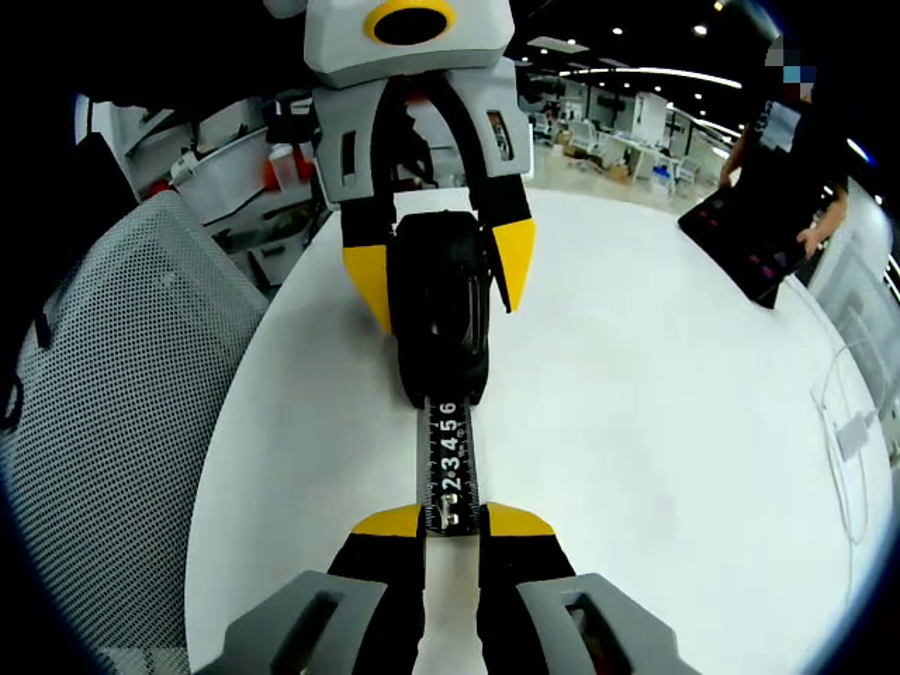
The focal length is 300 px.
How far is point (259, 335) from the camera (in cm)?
21.1
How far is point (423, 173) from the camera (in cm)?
88.8
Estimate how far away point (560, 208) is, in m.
0.359
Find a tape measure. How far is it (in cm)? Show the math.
Pixel: (452, 481)
Opposite edges: (425, 466), (474, 466)
Size in the image = 474 - 425 = 49 px
Physical size ≈ 2.2 cm
Distance from the camera = focal length · physical size / size in the image = 300 · 2.2 / 49 = 13.5 cm
